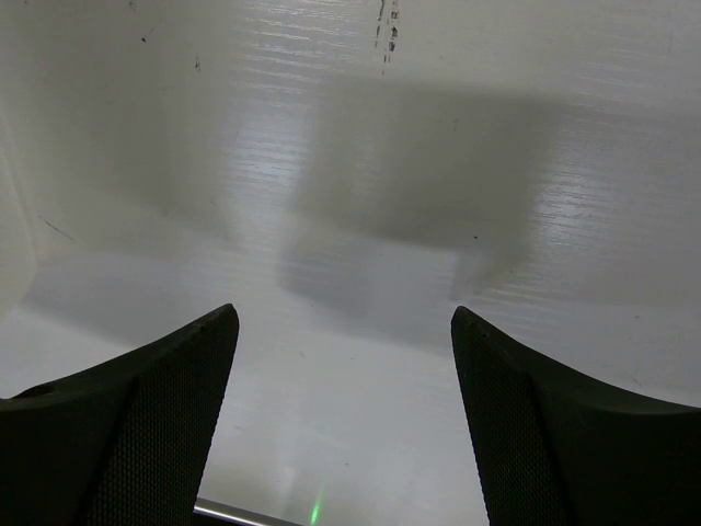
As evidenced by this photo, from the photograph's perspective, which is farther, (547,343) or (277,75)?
(547,343)

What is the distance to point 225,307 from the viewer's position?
14.0 cm

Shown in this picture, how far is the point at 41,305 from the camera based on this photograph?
0.215 meters

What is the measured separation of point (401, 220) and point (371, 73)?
0.047 metres

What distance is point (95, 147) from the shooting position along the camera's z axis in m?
0.149

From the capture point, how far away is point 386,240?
148 mm

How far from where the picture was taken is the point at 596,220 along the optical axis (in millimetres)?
127

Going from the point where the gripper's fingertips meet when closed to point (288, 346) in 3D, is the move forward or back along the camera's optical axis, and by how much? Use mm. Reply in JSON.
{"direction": "forward", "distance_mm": 44}

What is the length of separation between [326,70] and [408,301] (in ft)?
0.280

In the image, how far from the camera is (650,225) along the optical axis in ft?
0.407

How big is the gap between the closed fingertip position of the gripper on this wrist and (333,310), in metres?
0.024

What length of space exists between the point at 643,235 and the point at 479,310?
2.25 inches

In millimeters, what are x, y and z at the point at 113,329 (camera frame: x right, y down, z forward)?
(-124, 35, 214)

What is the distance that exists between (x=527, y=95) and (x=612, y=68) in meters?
0.020

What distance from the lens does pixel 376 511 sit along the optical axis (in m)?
0.274

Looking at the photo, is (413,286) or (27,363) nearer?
(413,286)

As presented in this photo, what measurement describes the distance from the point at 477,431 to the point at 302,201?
0.088 metres

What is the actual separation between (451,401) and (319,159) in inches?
4.86

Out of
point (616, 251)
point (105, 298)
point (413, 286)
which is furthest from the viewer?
point (105, 298)

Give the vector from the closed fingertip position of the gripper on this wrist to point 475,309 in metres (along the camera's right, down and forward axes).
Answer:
(0.048, -0.001, 0.008)

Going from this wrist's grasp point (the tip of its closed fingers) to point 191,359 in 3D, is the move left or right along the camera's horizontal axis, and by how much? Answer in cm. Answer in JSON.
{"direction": "left", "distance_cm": 3.7}

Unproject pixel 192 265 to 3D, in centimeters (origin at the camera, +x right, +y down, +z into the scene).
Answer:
(-6.9, 0.2, 17.5)

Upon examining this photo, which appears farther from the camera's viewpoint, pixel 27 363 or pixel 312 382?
pixel 27 363

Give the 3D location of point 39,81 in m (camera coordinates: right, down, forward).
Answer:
(-0.104, -0.058, 0.138)

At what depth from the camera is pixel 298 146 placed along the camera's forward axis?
0.133m

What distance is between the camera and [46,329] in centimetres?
22.8

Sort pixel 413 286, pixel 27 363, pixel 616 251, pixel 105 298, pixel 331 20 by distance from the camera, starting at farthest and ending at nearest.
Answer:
pixel 27 363
pixel 105 298
pixel 413 286
pixel 616 251
pixel 331 20
